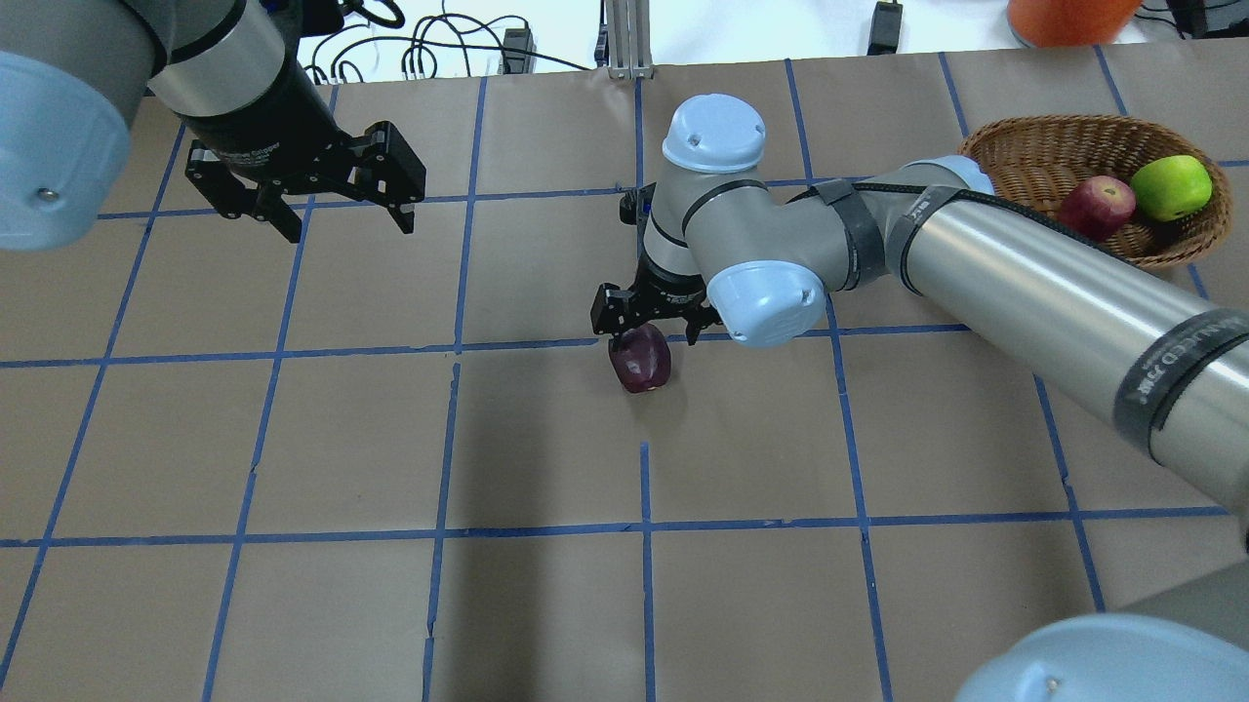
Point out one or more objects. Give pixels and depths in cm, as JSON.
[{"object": "aluminium frame post", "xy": [629, 38], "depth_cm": 99.5}, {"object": "orange bucket with lid", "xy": [1042, 23], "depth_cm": 110.5}, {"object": "black power adapter", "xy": [884, 37], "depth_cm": 115.3}]
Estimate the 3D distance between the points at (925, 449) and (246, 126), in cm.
74.7
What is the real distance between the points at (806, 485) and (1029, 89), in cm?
71.1
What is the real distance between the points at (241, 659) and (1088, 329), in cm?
84.7
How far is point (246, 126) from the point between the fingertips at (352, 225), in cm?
16.3
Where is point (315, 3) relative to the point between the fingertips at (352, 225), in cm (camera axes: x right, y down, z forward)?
2.3, -12.0, -11.5
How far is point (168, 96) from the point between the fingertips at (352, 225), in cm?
19.2
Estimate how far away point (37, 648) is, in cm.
76.7
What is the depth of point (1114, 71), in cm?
103.0
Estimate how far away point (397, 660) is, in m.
0.742
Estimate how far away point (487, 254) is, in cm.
95.1
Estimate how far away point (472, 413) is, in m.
0.857
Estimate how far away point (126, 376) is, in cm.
90.5
